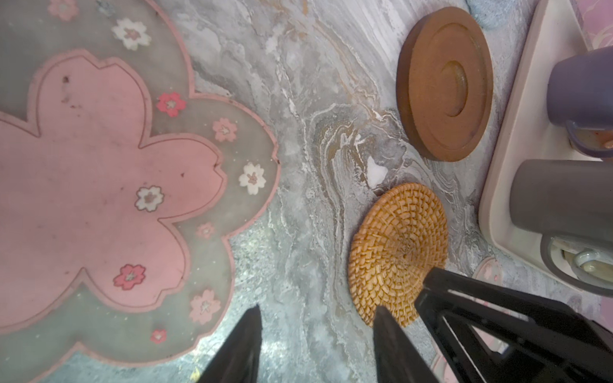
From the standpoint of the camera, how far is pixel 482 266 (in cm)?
26.8

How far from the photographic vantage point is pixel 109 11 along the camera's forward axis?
0.101m

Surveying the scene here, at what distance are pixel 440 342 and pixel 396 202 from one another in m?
0.082

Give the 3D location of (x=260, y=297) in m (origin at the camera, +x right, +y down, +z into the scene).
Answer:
(-0.025, 0.055, 0.153)

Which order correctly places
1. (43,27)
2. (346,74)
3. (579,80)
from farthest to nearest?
(579,80) → (346,74) → (43,27)

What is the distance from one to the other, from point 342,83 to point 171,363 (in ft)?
0.545

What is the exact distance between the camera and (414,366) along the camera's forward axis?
0.068 meters

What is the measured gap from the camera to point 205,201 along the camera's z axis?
0.130 metres

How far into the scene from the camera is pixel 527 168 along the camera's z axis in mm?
273

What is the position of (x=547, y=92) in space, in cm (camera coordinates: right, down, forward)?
(28.8, -11.1, 29.2)

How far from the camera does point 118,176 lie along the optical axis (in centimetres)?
11.2

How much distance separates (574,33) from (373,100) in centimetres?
32.6

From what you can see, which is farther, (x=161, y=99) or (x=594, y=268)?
(x=594, y=268)

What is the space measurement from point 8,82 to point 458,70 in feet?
0.835

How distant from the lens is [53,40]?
0.313 feet

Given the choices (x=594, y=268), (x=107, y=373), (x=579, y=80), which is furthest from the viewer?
(x=594, y=268)

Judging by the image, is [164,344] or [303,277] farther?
[303,277]

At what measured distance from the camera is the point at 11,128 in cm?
9.5

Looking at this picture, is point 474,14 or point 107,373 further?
point 474,14

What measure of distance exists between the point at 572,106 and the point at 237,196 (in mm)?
376

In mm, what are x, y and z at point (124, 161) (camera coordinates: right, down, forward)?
(-75, -12, 112)

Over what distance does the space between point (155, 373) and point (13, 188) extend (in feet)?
0.307

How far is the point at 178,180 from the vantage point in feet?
0.402
